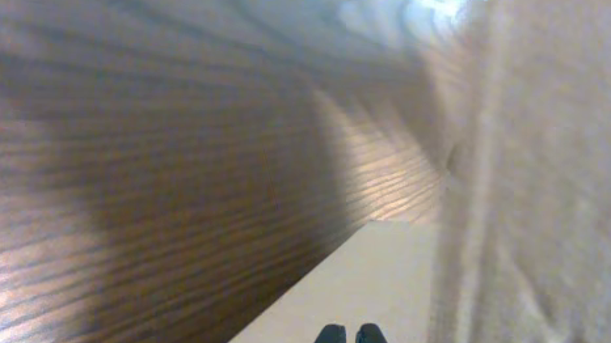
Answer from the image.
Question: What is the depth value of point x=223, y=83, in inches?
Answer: About 9.4 inches from the camera.

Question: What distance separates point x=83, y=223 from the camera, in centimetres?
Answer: The camera is 17.0 centimetres from point x=83, y=223.

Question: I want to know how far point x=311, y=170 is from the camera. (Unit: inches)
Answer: 11.3 inches.

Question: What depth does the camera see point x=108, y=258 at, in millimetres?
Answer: Roughly 175 millimetres from the viewpoint.

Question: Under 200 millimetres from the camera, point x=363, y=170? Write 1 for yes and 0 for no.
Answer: 0

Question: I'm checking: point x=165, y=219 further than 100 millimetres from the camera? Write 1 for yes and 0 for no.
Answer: 1

